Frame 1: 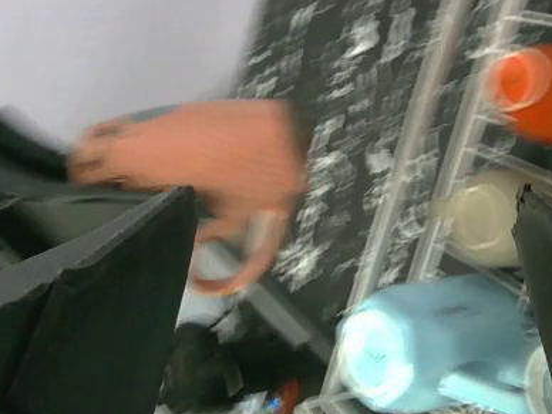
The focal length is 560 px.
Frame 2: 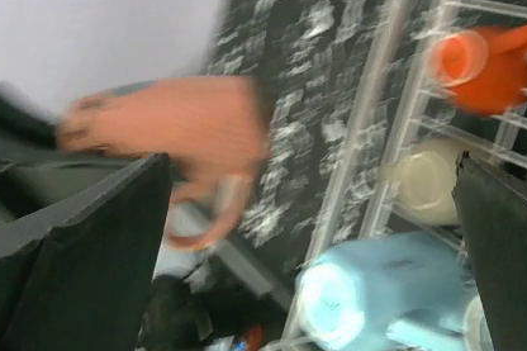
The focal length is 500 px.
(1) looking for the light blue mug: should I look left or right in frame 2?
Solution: right
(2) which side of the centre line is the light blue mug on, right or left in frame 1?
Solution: right
